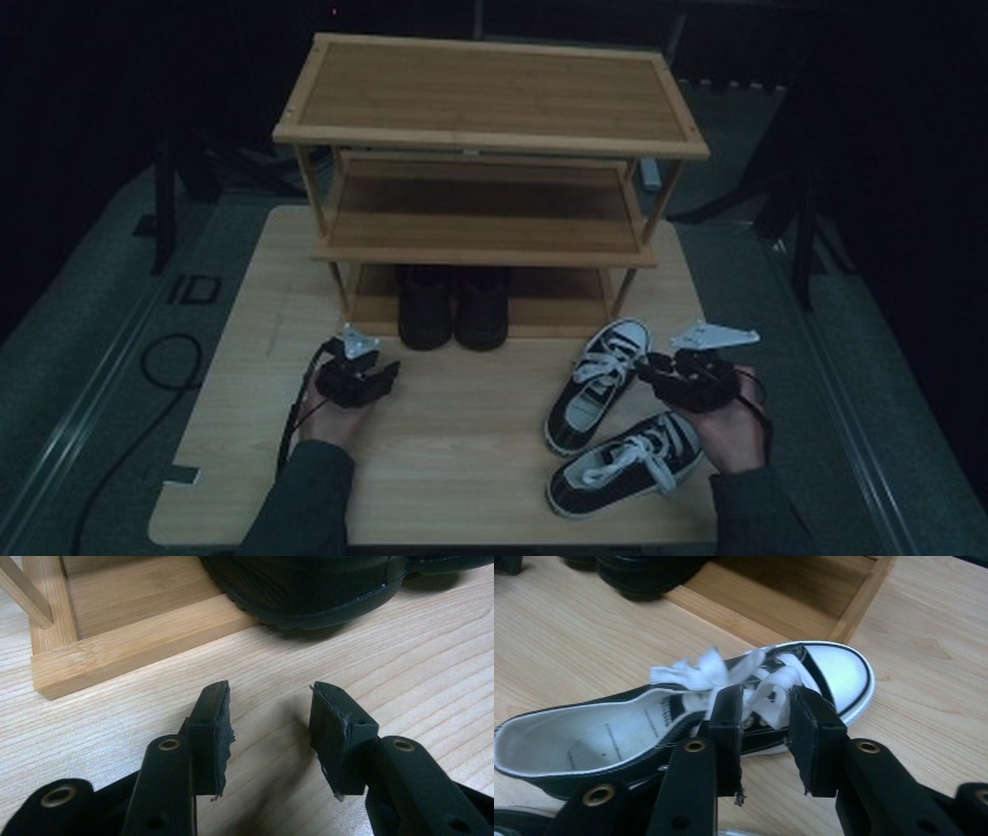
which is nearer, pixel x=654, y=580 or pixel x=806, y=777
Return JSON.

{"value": "pixel x=806, y=777"}

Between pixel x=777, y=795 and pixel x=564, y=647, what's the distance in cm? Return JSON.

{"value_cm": 24.4}

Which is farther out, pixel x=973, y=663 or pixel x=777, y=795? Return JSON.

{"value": "pixel x=973, y=663"}

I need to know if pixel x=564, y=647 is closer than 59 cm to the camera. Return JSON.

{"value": true}

